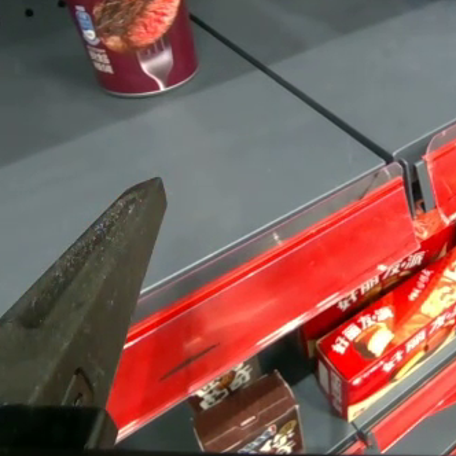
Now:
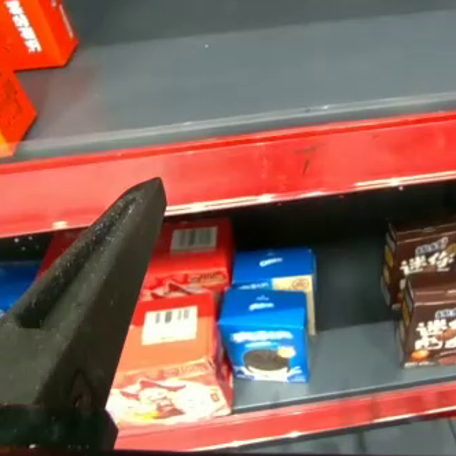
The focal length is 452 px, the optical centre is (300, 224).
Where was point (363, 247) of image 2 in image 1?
hidden
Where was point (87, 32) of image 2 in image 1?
out of view
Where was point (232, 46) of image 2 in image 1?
out of view
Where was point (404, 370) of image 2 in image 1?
out of view
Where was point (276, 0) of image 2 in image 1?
out of view
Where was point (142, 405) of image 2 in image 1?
out of view
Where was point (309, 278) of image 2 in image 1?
out of view
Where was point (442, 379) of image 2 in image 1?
out of view
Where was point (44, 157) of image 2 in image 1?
out of view
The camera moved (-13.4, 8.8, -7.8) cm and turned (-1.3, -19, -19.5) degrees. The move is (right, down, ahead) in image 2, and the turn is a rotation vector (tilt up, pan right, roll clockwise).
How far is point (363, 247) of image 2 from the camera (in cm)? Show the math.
In image 1: hidden, so can't triangulate
Estimated depth ~ 69.3 cm
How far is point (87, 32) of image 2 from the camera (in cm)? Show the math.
In image 1: out of view, so can't triangulate
Estimated depth ~ 35.1 cm
